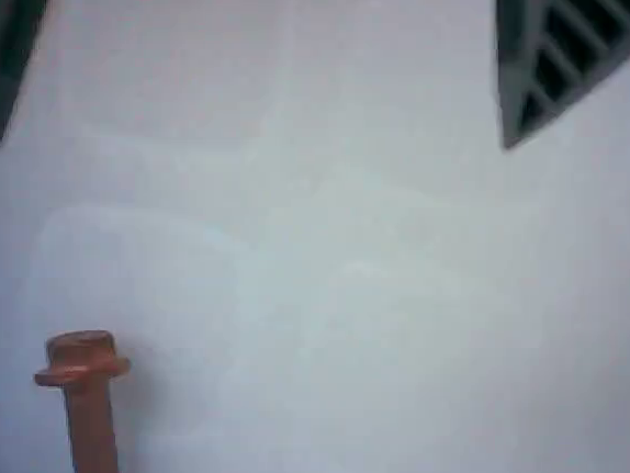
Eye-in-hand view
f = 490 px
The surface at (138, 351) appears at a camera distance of 22.0 cm.
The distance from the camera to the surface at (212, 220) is 21.9 cm.
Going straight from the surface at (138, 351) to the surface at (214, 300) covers 4.0 cm.
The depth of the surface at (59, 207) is 21.3 cm.
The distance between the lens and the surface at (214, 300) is 22.2 cm.
